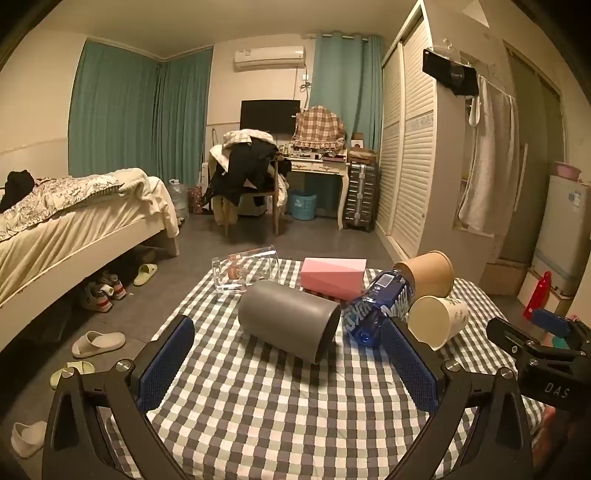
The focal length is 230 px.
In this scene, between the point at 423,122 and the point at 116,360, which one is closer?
the point at 116,360

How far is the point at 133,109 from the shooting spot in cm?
213.6

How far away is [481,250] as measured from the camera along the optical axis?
1096 millimetres

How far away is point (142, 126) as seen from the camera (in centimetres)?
244.4

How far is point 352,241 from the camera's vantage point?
2.050 metres

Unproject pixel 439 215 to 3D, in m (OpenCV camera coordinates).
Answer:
(0.871, -0.217, 1.078)

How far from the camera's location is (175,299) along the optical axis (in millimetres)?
1109

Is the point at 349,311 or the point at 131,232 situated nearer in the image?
the point at 349,311

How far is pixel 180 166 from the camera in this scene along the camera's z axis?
9.569 ft

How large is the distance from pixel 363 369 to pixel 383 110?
2.788m

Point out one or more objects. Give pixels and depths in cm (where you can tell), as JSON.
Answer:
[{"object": "wardrobe", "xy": [409, 147], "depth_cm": 146.3}, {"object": "clear glass", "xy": [246, 271]}, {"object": "checked tablecloth", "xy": [258, 405], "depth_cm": 17.3}, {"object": "pink box", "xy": [332, 276], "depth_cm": 32.8}, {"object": "grey cup", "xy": [288, 319], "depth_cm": 21.5}, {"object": "bed", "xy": [74, 225]}]

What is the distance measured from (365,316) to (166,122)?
3711mm

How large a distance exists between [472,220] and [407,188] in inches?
25.74

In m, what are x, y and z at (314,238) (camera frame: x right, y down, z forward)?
(0.254, -0.130, 2.067)

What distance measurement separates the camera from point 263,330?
22.6 centimetres

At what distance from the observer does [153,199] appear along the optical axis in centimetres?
121.3

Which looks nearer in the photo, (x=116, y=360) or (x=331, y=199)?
(x=116, y=360)

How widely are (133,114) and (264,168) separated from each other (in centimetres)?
247.9
